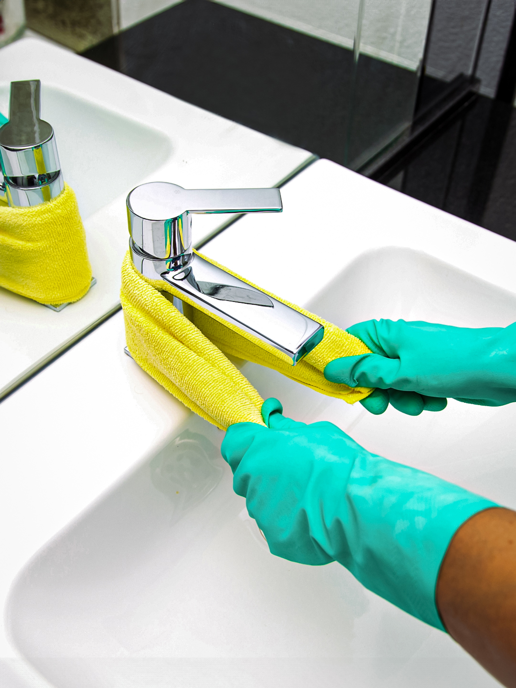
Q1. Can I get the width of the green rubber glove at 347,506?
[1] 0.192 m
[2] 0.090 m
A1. [2] 0.090 m

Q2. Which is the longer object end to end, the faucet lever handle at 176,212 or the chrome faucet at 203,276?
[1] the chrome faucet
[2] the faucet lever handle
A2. [1] the chrome faucet

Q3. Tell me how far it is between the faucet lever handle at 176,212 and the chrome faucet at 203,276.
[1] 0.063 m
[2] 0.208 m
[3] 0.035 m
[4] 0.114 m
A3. [1] 0.063 m

